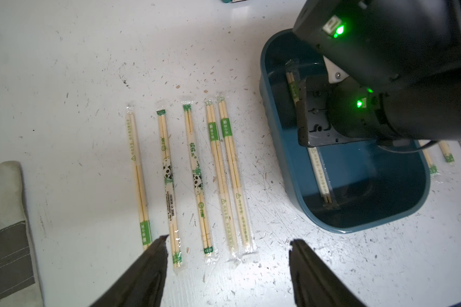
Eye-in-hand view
In the direction the gripper is pointing, how far off is the smooth plastic tray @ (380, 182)? I need it in centimeters. Format: JSON
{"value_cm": 14.3}
Sideways adjustment for the smooth plastic tray? I need it in centimeters. Format: JSON Positive means right.
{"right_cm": 21.7}
